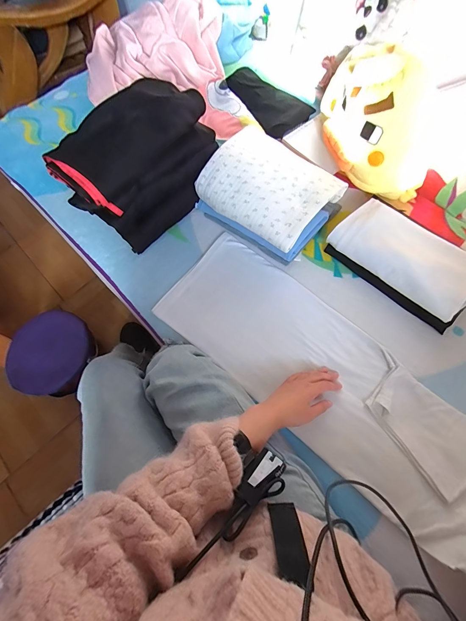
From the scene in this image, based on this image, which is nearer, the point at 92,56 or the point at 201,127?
the point at 201,127

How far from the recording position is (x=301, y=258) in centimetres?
66.6

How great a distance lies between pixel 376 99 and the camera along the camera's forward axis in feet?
1.906

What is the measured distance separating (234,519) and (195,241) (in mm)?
533

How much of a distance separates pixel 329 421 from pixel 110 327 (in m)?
0.850

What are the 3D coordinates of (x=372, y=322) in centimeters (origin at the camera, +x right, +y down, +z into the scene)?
(27.2, 2.3, 59.7)

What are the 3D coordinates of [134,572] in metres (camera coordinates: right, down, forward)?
(-0.086, 0.231, 0.270)

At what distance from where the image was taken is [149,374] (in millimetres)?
524

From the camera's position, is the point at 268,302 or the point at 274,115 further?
the point at 274,115

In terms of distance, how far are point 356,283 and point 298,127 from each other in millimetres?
474

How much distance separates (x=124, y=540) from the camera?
28.3 centimetres

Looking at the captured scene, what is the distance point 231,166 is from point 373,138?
282 millimetres

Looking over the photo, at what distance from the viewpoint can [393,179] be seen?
0.658 meters

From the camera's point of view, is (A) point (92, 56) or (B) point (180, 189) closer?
(B) point (180, 189)

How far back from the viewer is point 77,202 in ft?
2.226

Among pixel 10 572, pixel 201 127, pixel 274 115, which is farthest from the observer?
pixel 274 115

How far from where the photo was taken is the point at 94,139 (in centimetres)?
56.8

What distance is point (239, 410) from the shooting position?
483 millimetres

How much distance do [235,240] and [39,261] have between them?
93.1cm

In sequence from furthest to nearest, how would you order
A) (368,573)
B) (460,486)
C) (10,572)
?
(460,486)
(368,573)
(10,572)

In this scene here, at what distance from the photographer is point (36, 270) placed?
1.229 meters

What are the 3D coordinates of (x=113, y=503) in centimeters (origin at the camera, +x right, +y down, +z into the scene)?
(-11.6, 18.8, 29.8)

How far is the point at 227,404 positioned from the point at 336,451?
0.203 m
